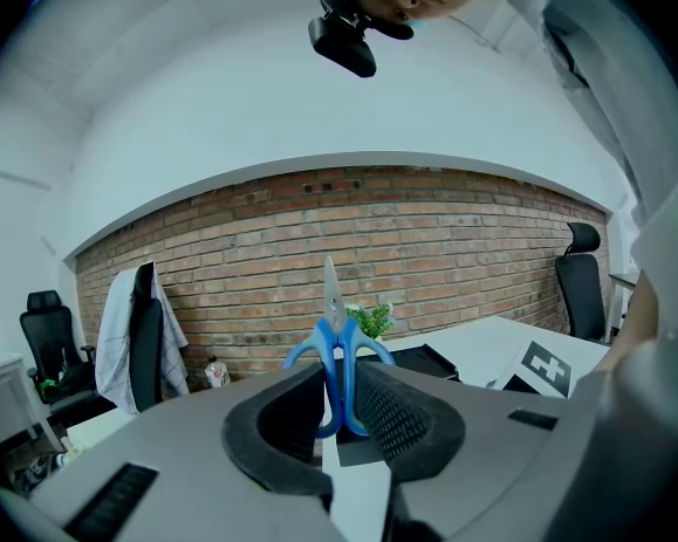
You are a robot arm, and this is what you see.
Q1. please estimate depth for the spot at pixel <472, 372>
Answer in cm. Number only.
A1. 35.4

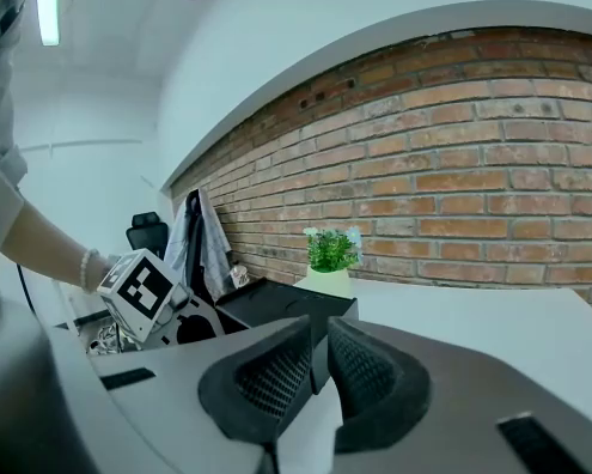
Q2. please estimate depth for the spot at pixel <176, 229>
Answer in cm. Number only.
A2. 100.4

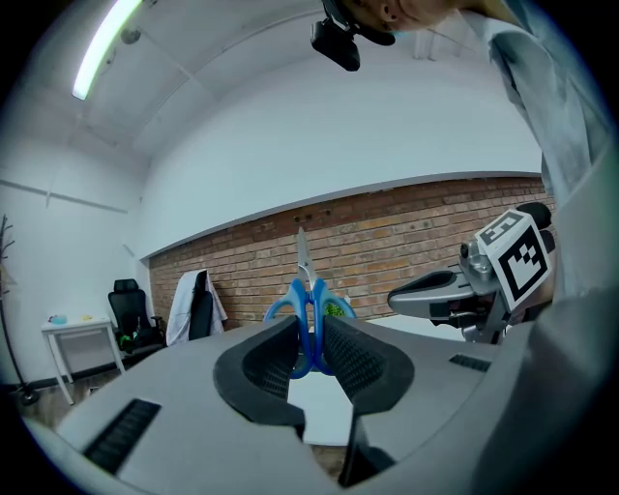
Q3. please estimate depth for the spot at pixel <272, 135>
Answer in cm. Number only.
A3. 86.0

